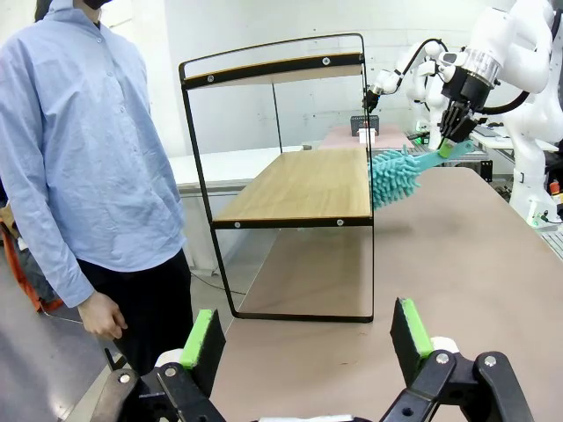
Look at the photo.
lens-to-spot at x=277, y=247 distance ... 0.65m.
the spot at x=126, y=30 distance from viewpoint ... 2.46m.
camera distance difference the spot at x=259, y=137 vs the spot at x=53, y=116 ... 2.91m.
